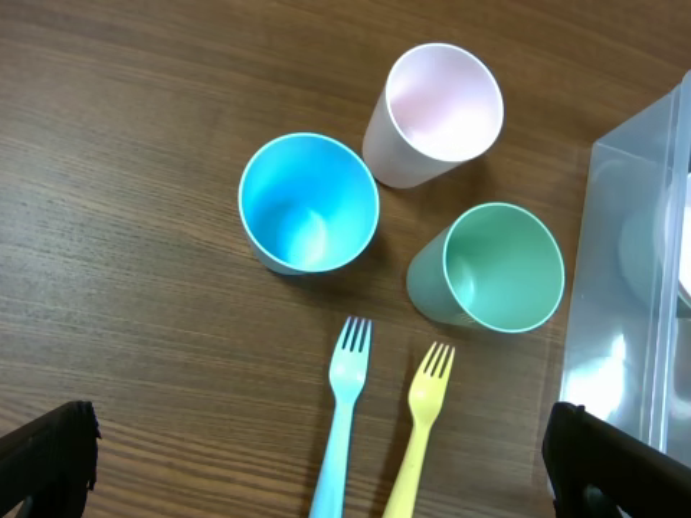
(1) To move the green cup farther from the frame's centre, would a right or left pan of the camera help?
Solution: left
(2) To put the green cup at the image centre by turning the camera, should the camera turn right or left?
Solution: right
